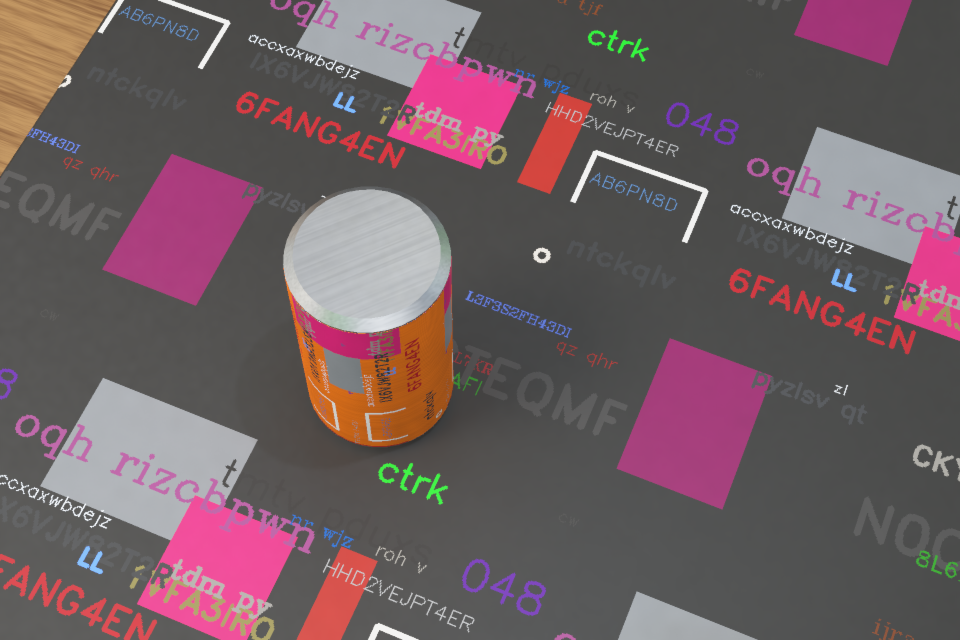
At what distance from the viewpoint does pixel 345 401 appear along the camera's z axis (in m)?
0.684

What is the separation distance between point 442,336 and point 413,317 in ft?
0.137

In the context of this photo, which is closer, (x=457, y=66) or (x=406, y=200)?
(x=406, y=200)

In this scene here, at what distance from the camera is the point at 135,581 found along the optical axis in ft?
2.290

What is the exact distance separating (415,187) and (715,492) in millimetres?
209

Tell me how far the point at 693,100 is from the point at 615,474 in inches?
8.16

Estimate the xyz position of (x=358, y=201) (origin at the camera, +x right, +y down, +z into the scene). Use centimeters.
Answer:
(-4.8, -4.7, 64.4)

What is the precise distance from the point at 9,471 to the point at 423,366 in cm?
20.0

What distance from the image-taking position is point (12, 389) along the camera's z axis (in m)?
0.739

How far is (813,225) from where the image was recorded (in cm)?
78.2

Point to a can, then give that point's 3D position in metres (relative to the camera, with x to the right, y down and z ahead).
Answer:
[373,313], at (-0.041, -0.002, 0.621)

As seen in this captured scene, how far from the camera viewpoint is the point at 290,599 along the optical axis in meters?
0.695

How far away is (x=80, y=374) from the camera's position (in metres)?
0.743

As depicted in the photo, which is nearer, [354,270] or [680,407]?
[354,270]

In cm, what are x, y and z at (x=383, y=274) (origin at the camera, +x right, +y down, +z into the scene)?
(-3.7, -1.8, 62.9)

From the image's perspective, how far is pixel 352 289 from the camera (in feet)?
2.052

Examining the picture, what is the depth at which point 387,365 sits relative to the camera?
25.56 inches
